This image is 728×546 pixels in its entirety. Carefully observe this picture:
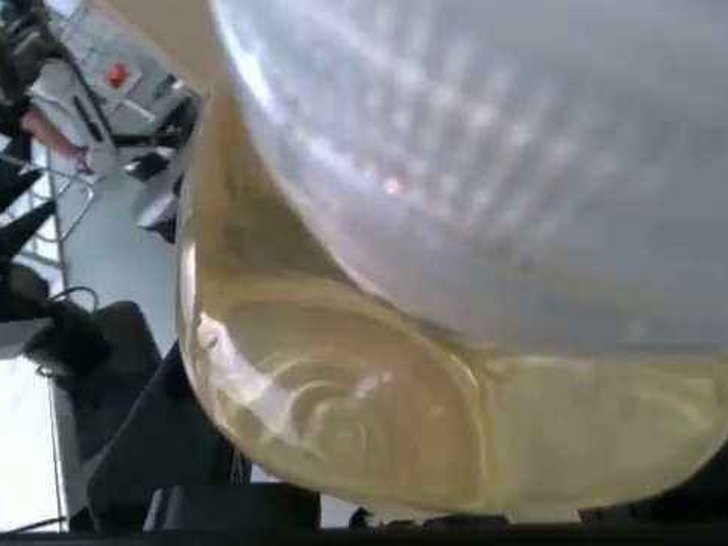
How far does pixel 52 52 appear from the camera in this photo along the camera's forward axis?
154.4 centimetres

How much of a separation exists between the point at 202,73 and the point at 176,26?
7.1 cm

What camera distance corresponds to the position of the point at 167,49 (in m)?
0.703

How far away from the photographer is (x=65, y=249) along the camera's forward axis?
2565mm

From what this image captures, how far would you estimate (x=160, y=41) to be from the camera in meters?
0.692

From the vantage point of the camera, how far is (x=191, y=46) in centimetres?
71.9

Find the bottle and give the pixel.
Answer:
[472,304]

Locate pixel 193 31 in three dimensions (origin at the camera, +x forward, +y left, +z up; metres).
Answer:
(0.706, 0.246, 0.349)

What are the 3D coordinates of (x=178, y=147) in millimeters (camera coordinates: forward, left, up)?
(1888, 716, 482)

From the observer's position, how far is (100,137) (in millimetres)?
1744

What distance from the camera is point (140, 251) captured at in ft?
6.997

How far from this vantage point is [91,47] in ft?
9.981
